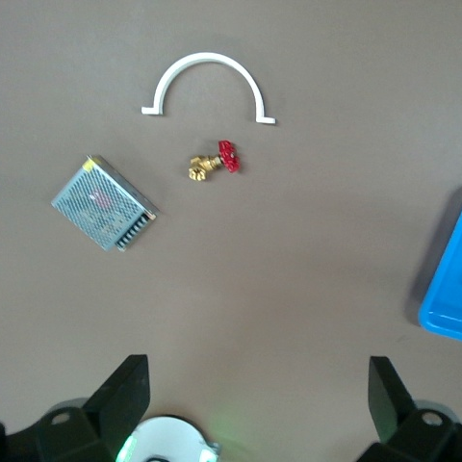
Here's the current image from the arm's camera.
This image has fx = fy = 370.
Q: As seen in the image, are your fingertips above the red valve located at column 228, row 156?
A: no
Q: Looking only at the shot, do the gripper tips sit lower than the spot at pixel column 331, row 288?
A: yes
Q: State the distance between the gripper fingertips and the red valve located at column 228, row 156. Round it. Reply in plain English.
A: approx 44 centimeters
